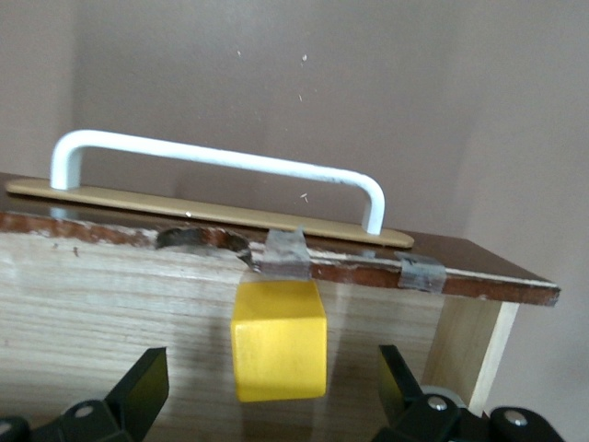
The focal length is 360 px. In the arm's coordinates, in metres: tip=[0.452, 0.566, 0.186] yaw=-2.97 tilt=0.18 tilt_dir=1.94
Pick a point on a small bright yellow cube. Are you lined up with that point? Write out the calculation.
Small bright yellow cube: at (278, 339)
Where the gripper would land: (273, 333)
Error right in the image: about 0.002 m
Error up in the image: about -0.003 m
Image right, in the arm's axes = (cos(yaw), sin(yaw)) = (cos(-2.97), sin(-2.97)) = (-0.985, -0.171)
Image up, in the arm's axes = (-sin(yaw), cos(yaw)) = (0.171, -0.985)
Move = error right * image right + error up * image up = 0.002 * (-0.985, -0.171) + (-0.003) * (0.171, -0.985) = (-0.002, 0.003) m
New position = tip + move = (0.452, 0.566) + (-0.002, 0.003) = (0.450, 0.569) m
Distance to move = sqrt((-0.002)^2 + 0.003^2) = 0.004 m
Lined up (within 0.02 m)? 0.004 < 0.02, so yes
